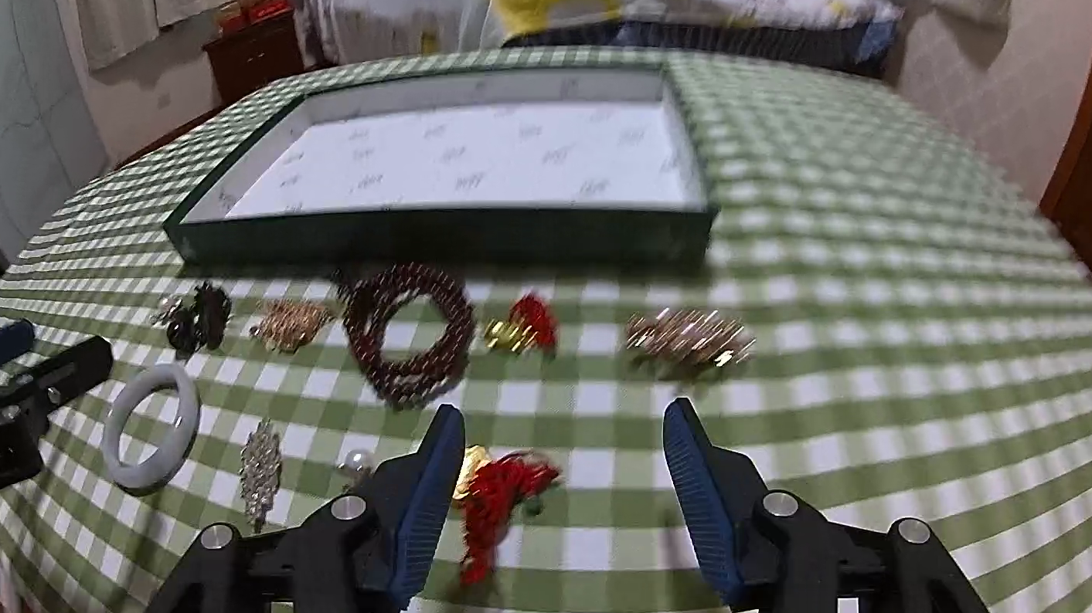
[request] Which of the sparkly brooch at (689,339) or the dark nightstand at (256,56) does not have the other one to its right, from the camera's view?
[reply] The sparkly brooch
[request] To push the dark nightstand at (256,56) toward the sparkly brooch at (689,339), should I put my hand on the right or left side of the dark nightstand at (256,56), as seen from the camera?
[reply] Left
[request] If paint floods the photo upward from the bottom, does the dark nightstand at (256,56) stay clear of it longer than the sparkly brooch at (689,339)?
[reply] Yes
